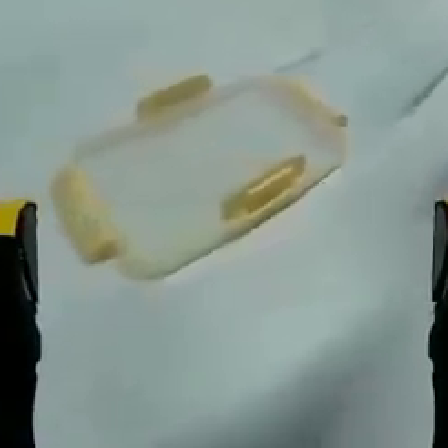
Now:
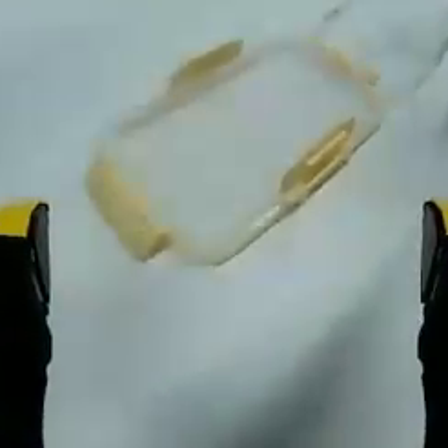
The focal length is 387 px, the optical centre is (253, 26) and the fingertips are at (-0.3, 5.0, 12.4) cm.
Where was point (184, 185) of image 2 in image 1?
[138, 204]
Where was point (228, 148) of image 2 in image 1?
[184, 174]
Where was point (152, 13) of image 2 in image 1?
[139, 46]
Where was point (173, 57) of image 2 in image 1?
[149, 88]
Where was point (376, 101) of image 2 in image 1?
[343, 140]
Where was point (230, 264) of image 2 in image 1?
[170, 279]
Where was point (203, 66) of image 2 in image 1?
[166, 100]
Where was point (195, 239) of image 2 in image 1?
[140, 252]
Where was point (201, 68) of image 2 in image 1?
[164, 101]
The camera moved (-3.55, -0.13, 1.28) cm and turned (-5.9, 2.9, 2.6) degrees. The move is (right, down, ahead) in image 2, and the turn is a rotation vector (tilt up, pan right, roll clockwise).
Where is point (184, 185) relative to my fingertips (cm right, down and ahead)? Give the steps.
In image 1: (138, 204)
Lens distortion: too large to triangulate
Depth ≈ 19.8 cm
Right of the camera ≈ -3.8 cm
Down from the camera ≈ 8.8 cm
From the fingertips = (right, down, depth) - fingertips = (-3.8, 8.8, 19.8) - (-0.3, 5.0, 12.4) = (-3.5, 3.8, 7.4) cm
Between the fingers? no
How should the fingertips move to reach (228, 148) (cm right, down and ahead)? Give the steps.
In image 1: (184, 174)
Lens distortion: large, but it mostly cancels out here
With the camera's turn undone = (184, 174) rotated by (5.9, -2.9, -2.6) degrees = (172, 134)
Parallax in x = 172 - 228 = -56 px
Pixels from centre = 172 - 253 = -81 px
Depth = (focal length × move right - pixels from centre × move ahead) / parallax = (387 × (-3.55) - (-81) × 1.28) / (-56) = (-1373.85 - (-103.68)) / (-56) = -1270.17 / (-56) = 22.7 cm
Right of the camera ≈ -1.5 cm
Down from the camera ≈ 7.4 cm
From the fingertips = (right, down, depth) - fingertips = (-1.5, 7.4, 22.7) - (-0.3, 5.0, 12.4) = (-1.2, 2.4, 10.3) cm
Between the fingers? no
